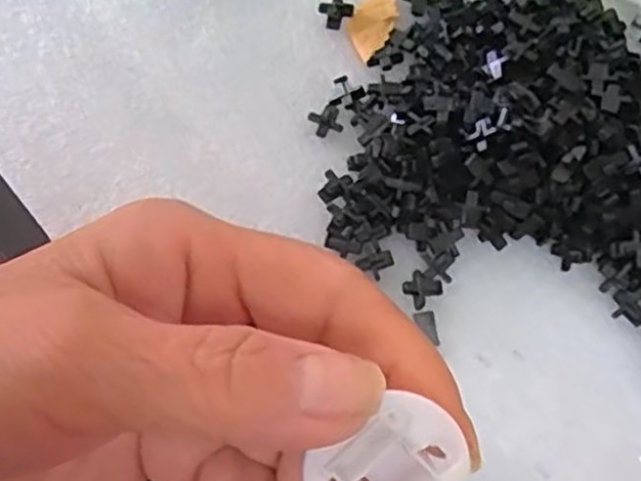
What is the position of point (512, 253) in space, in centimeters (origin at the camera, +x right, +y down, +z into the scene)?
(5.4, 0.4, 20.8)

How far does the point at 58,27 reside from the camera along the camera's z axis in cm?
22.2

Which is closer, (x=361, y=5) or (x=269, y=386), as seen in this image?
(x=269, y=386)

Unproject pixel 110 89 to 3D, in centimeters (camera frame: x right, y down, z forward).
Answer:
(-6.6, -4.7, 21.9)

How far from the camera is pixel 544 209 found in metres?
0.20

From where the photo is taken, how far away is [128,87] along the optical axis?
0.22 metres

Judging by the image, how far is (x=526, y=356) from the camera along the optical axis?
0.660 feet

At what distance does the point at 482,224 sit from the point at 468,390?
0.151ft

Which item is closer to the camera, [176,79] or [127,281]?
[127,281]

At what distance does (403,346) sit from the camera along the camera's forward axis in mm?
152

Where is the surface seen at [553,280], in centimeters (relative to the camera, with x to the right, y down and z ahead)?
(6.6, 1.1, 20.7)

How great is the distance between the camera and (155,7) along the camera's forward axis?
0.751 feet

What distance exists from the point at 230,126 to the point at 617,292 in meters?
0.12

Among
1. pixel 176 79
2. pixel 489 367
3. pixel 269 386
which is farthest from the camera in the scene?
pixel 176 79

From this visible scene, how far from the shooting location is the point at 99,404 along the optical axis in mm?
125

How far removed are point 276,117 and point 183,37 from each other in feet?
0.14

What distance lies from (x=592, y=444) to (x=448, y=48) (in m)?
0.12

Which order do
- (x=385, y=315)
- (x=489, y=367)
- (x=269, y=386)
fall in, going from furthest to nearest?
(x=489, y=367)
(x=385, y=315)
(x=269, y=386)

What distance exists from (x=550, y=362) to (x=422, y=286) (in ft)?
0.13

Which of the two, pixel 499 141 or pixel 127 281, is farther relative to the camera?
pixel 499 141

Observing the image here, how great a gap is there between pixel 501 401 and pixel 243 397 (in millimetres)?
94

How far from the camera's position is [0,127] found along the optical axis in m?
0.21

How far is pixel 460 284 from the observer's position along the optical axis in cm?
20.5
